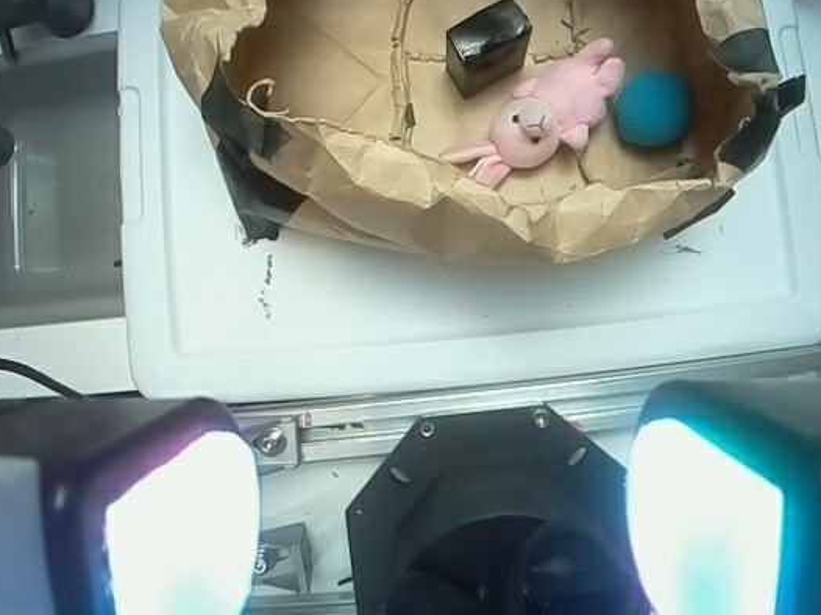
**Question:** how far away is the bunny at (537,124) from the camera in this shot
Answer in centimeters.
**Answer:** about 26.4 centimeters

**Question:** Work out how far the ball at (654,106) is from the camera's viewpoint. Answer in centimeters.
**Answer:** about 26.5 centimeters

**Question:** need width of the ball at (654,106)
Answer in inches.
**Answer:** about 1.5 inches

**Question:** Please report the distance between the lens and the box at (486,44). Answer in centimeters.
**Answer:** about 26.1 centimeters

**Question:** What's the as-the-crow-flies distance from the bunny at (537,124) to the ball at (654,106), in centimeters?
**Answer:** about 6.3 centimeters

